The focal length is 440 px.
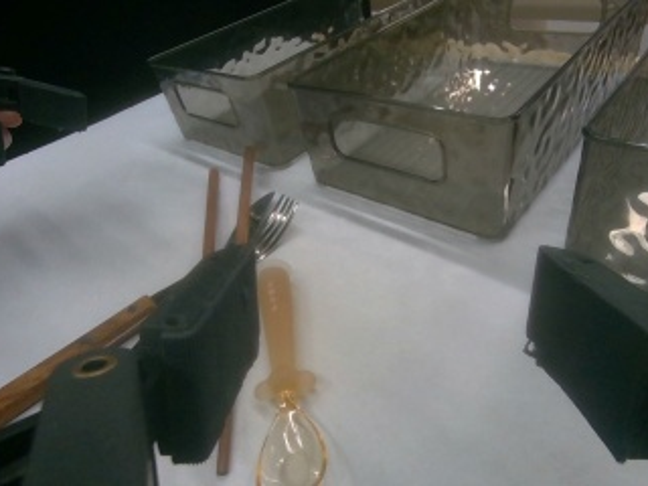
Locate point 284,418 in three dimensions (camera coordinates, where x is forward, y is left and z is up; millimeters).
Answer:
(192, 17, -76)

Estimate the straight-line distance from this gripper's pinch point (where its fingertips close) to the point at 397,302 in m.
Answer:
0.121

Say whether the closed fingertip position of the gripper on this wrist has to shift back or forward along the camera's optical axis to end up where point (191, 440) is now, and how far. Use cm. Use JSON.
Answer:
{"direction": "back", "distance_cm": 3.7}

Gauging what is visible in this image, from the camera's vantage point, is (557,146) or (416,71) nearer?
(557,146)

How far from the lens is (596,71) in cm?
27.2

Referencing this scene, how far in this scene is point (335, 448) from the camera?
0.178 m

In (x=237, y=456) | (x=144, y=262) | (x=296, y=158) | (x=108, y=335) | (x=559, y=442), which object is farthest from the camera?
(x=296, y=158)

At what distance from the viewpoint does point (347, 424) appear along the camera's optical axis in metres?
0.184

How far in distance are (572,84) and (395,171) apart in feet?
0.367

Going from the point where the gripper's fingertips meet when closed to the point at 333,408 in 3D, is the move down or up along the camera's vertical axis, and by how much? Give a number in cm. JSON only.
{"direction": "down", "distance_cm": 6.5}

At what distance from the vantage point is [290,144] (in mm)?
355

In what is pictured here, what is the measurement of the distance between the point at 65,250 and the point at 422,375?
27.3cm

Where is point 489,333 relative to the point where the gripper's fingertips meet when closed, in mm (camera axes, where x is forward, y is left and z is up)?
(91, -61, -36)

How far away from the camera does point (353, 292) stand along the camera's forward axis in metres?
0.240

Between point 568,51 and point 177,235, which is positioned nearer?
point 177,235

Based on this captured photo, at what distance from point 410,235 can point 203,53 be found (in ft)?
0.982

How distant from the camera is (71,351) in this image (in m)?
0.234

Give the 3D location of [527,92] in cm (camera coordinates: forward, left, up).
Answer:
(37.4, -17.9, 13.3)

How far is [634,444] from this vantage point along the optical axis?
6.5cm

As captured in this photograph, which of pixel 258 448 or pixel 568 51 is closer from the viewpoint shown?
pixel 258 448

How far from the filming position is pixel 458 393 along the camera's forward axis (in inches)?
7.20

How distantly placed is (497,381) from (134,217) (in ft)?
0.929

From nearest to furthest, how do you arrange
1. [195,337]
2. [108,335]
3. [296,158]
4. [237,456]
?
[195,337]
[237,456]
[108,335]
[296,158]

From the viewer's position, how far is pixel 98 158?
0.440m

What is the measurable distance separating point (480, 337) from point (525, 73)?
31.0 cm

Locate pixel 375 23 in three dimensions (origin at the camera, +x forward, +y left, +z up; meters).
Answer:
(0.372, -0.045, 0.187)

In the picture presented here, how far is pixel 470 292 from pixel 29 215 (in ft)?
1.176
